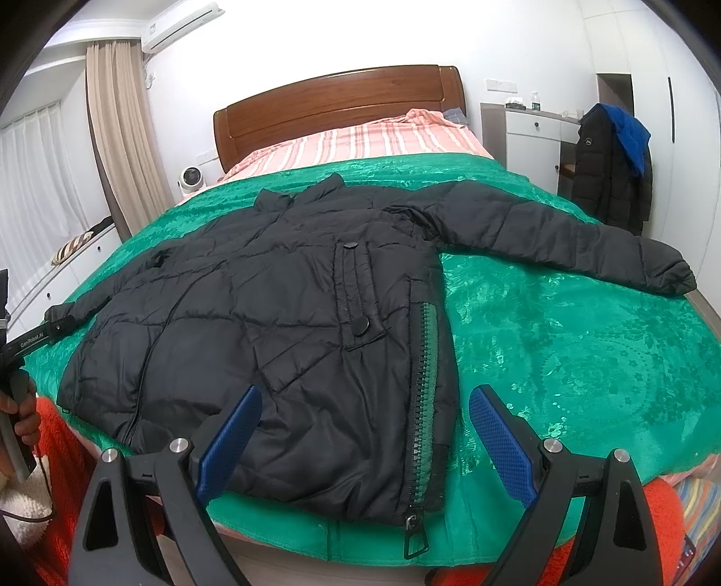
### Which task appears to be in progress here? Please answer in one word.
Folding

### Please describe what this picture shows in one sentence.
A black padded jacket lies spread out on a green-covered bed in a bedroom, with the blue-padded jaws of a gripper in the foreground.

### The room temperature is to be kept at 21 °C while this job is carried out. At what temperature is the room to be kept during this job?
The room is to be kept at 21 °C.

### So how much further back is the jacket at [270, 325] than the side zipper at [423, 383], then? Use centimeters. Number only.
6.4

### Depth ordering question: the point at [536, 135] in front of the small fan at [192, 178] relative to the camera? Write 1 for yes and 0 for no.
1

